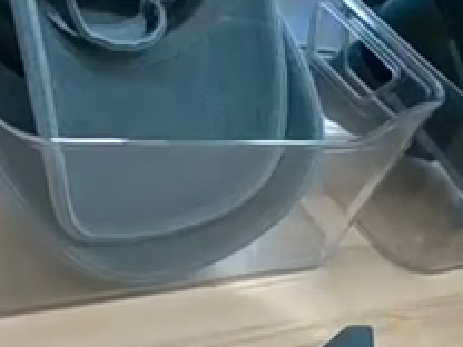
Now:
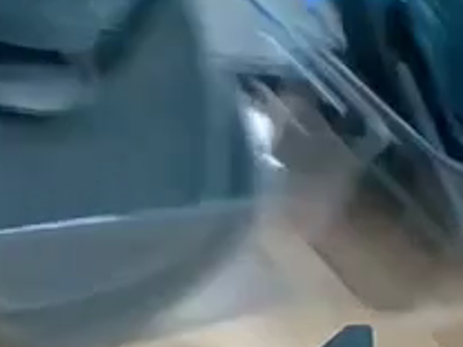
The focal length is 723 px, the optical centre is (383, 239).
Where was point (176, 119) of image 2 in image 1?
[238, 72]
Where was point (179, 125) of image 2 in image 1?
[240, 78]
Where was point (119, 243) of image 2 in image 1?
[194, 172]
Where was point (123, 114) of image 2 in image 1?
[189, 63]
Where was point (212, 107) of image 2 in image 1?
[272, 64]
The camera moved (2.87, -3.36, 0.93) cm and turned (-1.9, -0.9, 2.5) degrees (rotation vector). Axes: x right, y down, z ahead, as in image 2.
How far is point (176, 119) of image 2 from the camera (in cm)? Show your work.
In image 1: (238, 72)
Lens distortion: small
Without the rotation = (238, 72) rotated by (1.9, 0.9, -2.5) degrees = (241, 53)
Disparity in y = 53 − 119 = -66 px
Pixels from centre = 53 − 239 = -186 px
Depth = (focal length × move down − pixels from centre × move ahead) ÷ disparity = (723 × (-3.36) − (-186) × 0.93) ÷ (-66) = (-2429.28 − (-172.98)) ÷ (-66) = -2256.3 ÷ (-66) = 34.2 cm
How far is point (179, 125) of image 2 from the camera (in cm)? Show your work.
In image 1: (240, 78)
Lens distortion: small
Without the rotation = (240, 78) rotated by (1.9, 0.9, -2.5) degrees = (243, 59)
Disparity in y = 59 − 125 = -66 px
Pixels from centre = 59 − 239 = -180 px
Depth = (focal length × move down − pixels from centre × move ahead) ÷ disparity = (723 × (-3.36) − (-180) × 0.93) ÷ (-66) = (-2429.28 − (-167.4)) ÷ (-66) = -2261.88 ÷ (-66) = 34.3 cm
